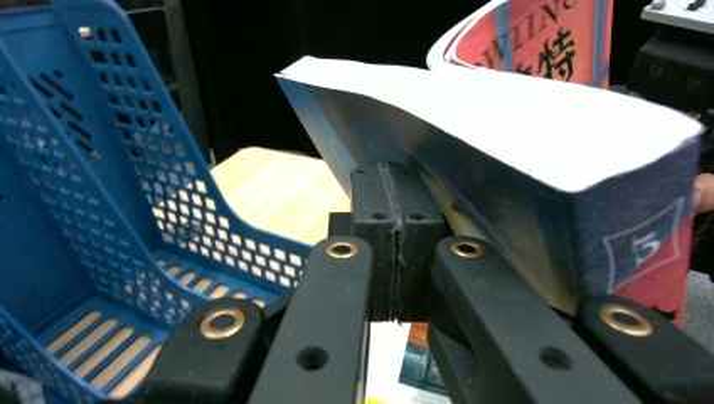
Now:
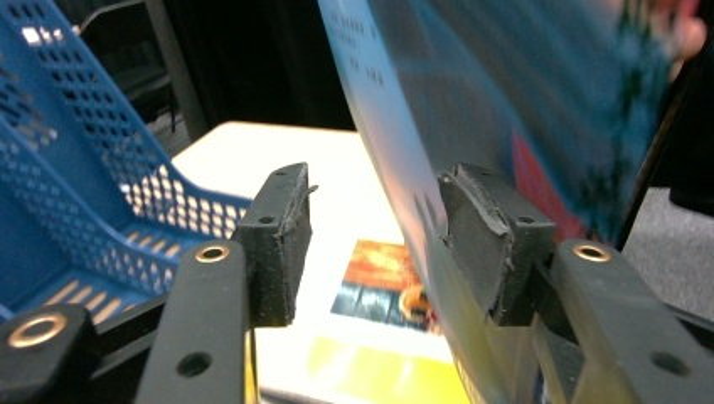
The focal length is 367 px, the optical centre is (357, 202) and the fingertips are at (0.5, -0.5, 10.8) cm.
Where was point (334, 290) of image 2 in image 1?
[399, 353]
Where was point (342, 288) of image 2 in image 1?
[408, 350]
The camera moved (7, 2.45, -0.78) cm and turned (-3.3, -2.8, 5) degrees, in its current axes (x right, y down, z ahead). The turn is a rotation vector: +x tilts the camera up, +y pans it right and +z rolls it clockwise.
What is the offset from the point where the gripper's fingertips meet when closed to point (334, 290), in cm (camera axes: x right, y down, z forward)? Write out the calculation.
Same point in image 1: (399, 353)
Lens distortion: small
Corrected for the turn = (399, 353) rotated by (3.3, 2.8, -5) degrees = (428, 325)
Disparity in x = 428 − 334 = 94 px
Pixels from centre = 428 − 357 = 71 px
Depth = (focal length × move right − pixels from centre × move ahead) ÷ disparity = (367 × 7 − 71 × (-0.78)) ÷ 94 = (2569 − (-55.38)) ÷ 94 = 2624.38 ÷ 94 = 27.9 cm
Right of the camera = (x − centre x) × depth ÷ focal length = (334 − 357) × 27.9 ÷ 367 = -1.7 cm
Down from the camera = (y − centre y) × depth ÷ focal length = (290 − 202) × 27.9 ÷ 367 = 6.7 cm
Offset = (right, down, depth) − fingertips = (-1.7, 6.7, 27.9) − (0.5, -0.5, 10.8) = (-2.2, 7.2, 17.1) cm
Between the fingers? no
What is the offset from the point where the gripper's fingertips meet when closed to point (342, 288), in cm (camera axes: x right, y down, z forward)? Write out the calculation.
Same point in image 1: (408, 350)
Lens distortion: small
Corrected for the turn = (408, 350) rotated by (3.3, 2.8, -5) degrees = (437, 321)
Disparity in x = 437 − 342 = 95 px
Pixels from centre = 437 − 357 = 80 px
Depth = (focal length × move right − pixels from centre × move ahead) ÷ disparity = (367 × 7 − 80 × (-0.78)) ÷ 95 = (2569 − (-62.4)) ÷ 95 = 2631.4 ÷ 95 = 27.7 cm
Right of the camera = (x − centre x) × depth ÷ focal length = (342 − 357) × 27.7 ÷ 367 = -1.1 cm
Down from the camera = (y − centre y) × depth ÷ focal length = (288 − 202) × 27.7 ÷ 367 = 6.5 cm
Offset = (right, down, depth) − fingertips = (-1.1, 6.5, 27.7) − (0.5, -0.5, 10.8) = (-1.6, 7.0, 16.9) cm
Between the fingers? no
